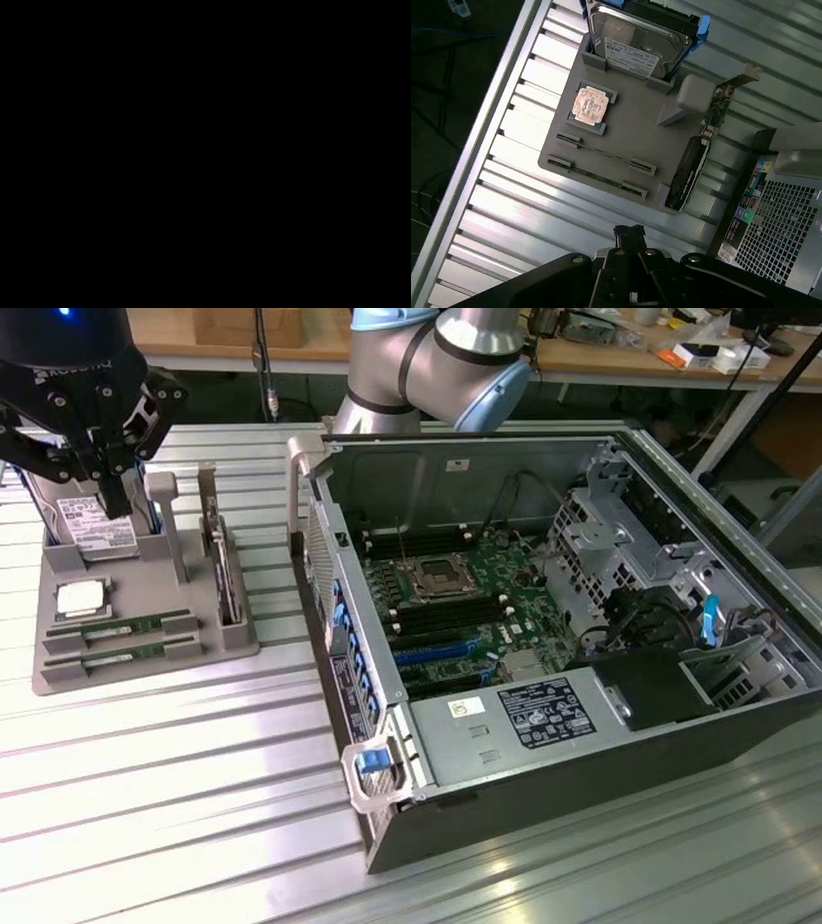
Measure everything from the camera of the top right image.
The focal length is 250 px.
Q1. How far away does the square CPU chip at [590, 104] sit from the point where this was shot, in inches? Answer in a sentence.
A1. From the viewpoint of this photo, the square CPU chip at [590, 104] is 13.6 inches away.

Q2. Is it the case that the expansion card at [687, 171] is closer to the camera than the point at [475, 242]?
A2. Yes

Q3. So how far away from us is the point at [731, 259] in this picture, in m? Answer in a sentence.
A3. The point at [731, 259] appears at a camera distance of 0.321 meters.

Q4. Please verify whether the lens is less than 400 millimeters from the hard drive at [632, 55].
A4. Yes

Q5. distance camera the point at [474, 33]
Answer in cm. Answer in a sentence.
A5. The range from the camera to the point at [474, 33] is 116.7 centimeters.

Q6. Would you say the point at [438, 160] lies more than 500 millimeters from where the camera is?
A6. Yes

